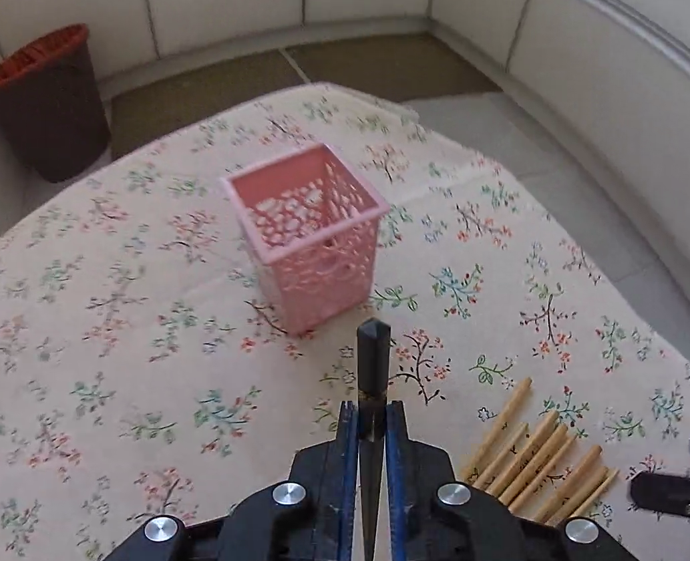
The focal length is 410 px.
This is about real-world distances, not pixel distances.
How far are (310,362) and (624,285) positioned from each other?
0.67 metres

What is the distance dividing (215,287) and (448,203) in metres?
0.22

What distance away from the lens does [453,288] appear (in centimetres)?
32.3

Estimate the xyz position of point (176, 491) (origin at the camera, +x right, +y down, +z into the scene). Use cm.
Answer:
(-11.5, 13.6, 23.0)

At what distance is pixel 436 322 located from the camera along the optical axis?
1.003 feet

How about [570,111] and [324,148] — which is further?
[570,111]

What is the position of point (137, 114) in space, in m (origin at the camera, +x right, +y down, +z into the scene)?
(-0.526, -0.426, 0.890)

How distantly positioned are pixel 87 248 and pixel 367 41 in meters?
1.08

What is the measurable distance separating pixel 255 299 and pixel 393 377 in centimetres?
12.0

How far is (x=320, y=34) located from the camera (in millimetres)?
1069

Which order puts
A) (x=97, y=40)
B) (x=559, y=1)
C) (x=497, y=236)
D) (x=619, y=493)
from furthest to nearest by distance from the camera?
(x=97, y=40) > (x=559, y=1) > (x=497, y=236) > (x=619, y=493)

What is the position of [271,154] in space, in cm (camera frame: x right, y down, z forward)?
(-7.4, -12.6, 39.5)

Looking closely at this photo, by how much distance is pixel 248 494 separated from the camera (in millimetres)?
233

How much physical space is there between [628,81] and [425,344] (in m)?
0.72

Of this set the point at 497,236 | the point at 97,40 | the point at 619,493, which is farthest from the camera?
the point at 97,40

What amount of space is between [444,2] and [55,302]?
123.0 cm

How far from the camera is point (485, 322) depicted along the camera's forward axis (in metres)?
0.31

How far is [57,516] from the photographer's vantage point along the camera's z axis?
8.19 inches

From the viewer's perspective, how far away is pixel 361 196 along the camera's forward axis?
0.808 ft

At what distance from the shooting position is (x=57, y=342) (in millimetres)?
285

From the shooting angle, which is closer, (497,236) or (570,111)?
(497,236)

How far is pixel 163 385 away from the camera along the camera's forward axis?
0.27 meters

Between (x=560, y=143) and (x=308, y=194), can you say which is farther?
(x=560, y=143)
